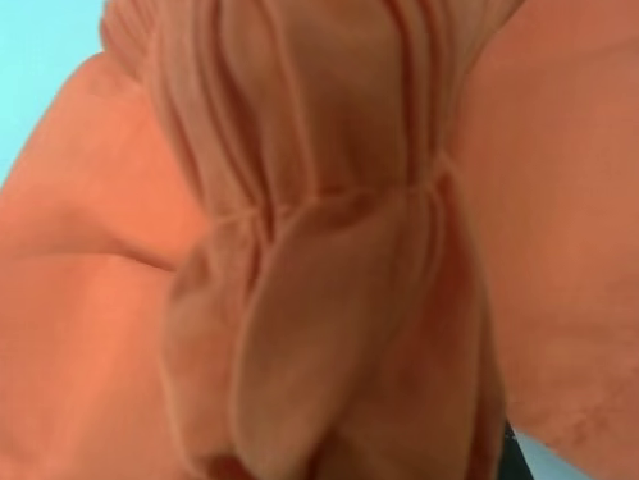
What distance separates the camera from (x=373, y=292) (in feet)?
0.24

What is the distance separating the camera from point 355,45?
2.84 inches

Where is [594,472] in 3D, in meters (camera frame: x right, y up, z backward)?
(0.043, -0.037, -0.079)

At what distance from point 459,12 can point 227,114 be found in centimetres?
3.7

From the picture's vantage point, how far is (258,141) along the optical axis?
0.08m

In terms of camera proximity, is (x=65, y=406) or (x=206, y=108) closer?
(x=206, y=108)

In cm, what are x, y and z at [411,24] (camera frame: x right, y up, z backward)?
(1.3, 3.0, -7.3)

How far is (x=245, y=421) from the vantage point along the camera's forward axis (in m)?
0.07

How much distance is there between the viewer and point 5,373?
0.361ft

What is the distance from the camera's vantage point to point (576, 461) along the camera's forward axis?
3.17 inches

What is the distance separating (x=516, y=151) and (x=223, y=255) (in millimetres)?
55

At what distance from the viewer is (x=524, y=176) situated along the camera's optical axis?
0.300 feet

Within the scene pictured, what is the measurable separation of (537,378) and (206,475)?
5.9cm

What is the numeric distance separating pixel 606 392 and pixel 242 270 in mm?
63

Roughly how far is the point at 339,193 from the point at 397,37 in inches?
0.93

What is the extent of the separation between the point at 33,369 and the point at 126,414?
3.4 cm

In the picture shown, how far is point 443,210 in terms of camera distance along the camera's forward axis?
77 mm

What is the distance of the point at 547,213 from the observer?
9.4 centimetres

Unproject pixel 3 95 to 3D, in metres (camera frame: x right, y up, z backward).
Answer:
(-0.125, 0.057, -0.196)
